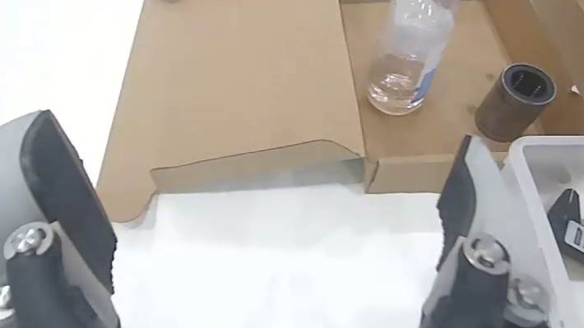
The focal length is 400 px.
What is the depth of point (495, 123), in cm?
39.9
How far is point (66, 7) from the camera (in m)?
0.576
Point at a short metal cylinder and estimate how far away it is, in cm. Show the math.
Location: (523, 89)
Opposite edges: (493, 84), (533, 121)
Size in the image = √((533 − 493)² + (121 − 84)²) = 54 px
True size ≈ 5.1 cm
Depth = focal length × true size / size in the image = 400 × 5.1 / 54 = 37.8 cm
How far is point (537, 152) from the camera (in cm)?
31.3
